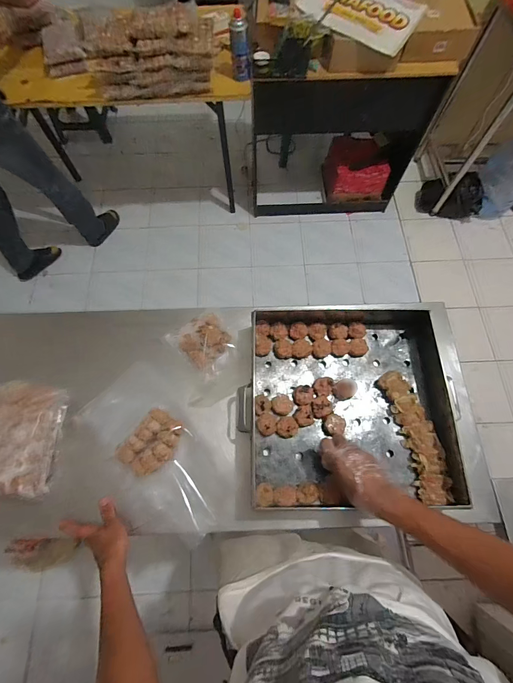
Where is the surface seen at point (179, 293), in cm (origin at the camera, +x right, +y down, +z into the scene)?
(-51.9, -32.3, 211.1)

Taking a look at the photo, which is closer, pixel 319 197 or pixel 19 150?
pixel 19 150

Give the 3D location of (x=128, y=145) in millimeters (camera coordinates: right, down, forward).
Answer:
(-922, -1421, 2260)

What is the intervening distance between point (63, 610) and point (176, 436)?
125.4 centimetres

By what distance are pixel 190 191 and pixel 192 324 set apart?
217.3cm

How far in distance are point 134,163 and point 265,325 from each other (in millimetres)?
2327

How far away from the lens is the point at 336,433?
0.637m

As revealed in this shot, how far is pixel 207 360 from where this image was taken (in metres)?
0.702

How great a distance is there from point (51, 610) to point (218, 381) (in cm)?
133.3

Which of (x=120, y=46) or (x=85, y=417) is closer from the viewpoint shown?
(x=85, y=417)

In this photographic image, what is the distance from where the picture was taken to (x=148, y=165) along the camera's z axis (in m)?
2.399

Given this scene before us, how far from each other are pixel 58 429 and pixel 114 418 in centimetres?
11.4

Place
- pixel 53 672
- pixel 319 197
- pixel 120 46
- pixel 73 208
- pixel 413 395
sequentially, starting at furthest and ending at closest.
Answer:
pixel 319 197, pixel 73 208, pixel 53 672, pixel 120 46, pixel 413 395

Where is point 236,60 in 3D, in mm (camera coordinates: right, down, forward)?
(-73, -1029, 1144)

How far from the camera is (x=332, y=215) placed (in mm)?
1962

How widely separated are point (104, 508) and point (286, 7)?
1.641m

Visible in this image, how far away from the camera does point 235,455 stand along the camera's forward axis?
0.668m

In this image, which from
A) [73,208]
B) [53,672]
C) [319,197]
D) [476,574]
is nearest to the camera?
[476,574]

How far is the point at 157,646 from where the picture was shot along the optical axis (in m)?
1.095

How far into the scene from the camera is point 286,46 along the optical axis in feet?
3.677

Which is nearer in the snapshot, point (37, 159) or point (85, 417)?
point (85, 417)

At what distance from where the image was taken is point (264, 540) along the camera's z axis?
2.221 feet

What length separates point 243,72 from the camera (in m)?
1.176
